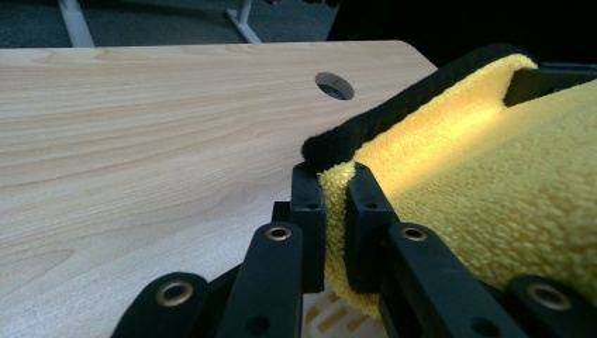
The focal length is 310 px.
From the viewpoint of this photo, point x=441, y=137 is 5.5 inches away.
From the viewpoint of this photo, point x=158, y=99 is 9.6 inches away.
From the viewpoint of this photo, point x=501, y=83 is 6.6 inches away.
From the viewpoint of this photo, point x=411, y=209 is 3.9 inches away.
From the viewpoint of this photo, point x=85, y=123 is 8.2 inches away.
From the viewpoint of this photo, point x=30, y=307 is 5.4 inches away.
